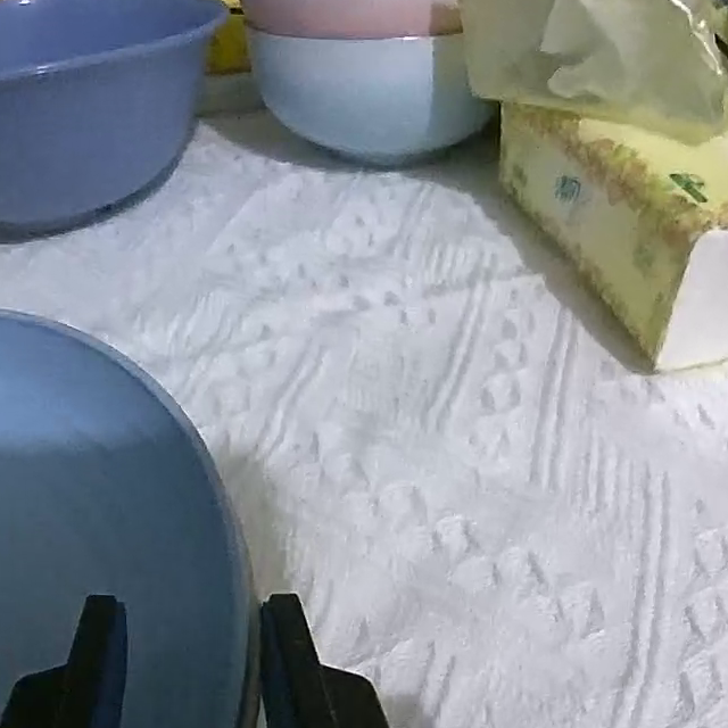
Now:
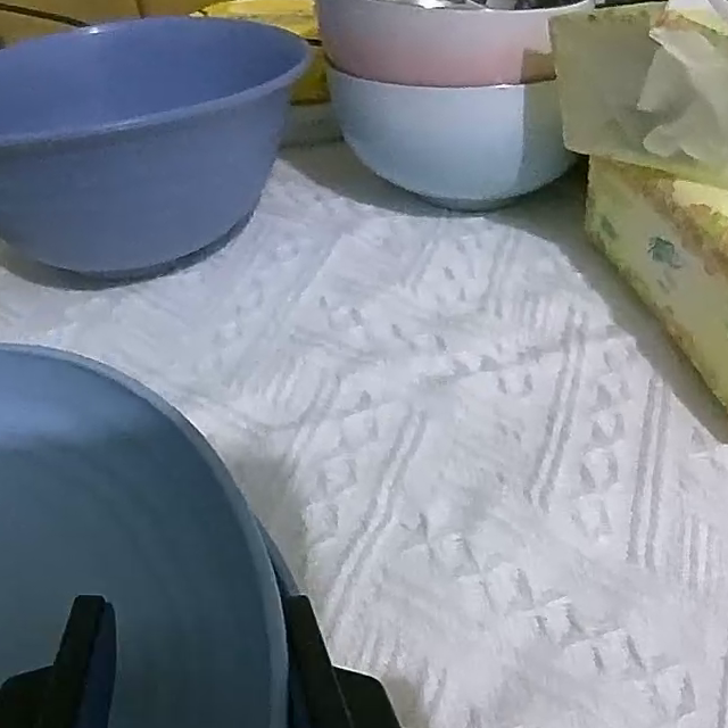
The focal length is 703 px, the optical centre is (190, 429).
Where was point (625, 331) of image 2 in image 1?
[534, 271]
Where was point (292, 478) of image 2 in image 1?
[187, 403]
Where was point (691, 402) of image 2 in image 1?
[601, 335]
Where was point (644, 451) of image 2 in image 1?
[549, 378]
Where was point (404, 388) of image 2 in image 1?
[304, 322]
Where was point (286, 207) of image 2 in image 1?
[204, 165]
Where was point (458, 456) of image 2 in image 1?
[355, 382]
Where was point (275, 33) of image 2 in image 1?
out of view
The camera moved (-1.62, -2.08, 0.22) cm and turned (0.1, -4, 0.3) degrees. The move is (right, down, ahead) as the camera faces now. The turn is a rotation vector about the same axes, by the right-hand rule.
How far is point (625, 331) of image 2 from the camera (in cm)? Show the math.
Same point in image 1: (534, 271)
Lens distortion: too large to triangulate
Estimated depth ≈ 20.5 cm
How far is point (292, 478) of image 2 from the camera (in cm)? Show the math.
Same point in image 1: (187, 403)
Lens distortion: small
Corrected for the turn = (187, 403) rotated by (-0.1, 4, -0.3) degrees = (236, 404)
Disparity in y = 404 - 478 = -74 px
Pixels from centre = 404 - 429 = -25 px
Depth = (focal length × move down - pixels from centre × move ahead) / disparity = (703 × (-2.08) - (-25) × 0.22) / (-74) = (-1462.24 - (-5.5)) / (-74) = -1456.74 / (-74) = 19.7 cm
